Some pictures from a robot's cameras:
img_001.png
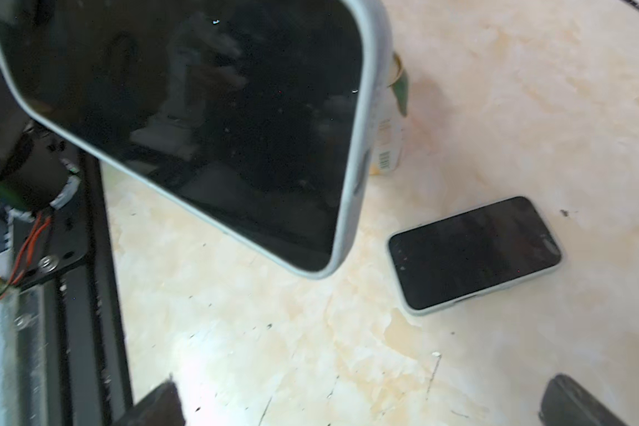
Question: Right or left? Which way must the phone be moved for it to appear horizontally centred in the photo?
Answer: left

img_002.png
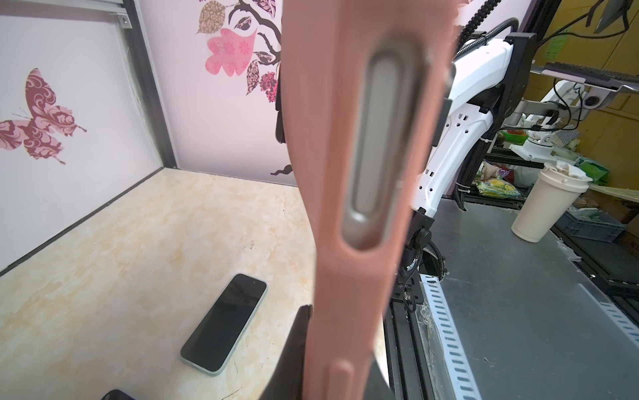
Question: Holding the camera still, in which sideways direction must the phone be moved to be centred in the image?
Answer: right

